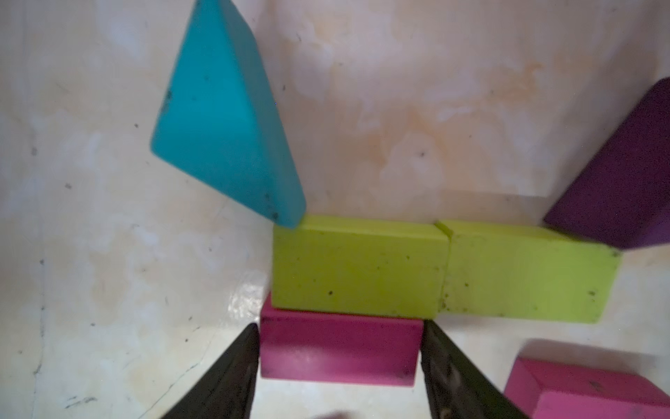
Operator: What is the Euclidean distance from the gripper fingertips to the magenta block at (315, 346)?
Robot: 1.2 cm
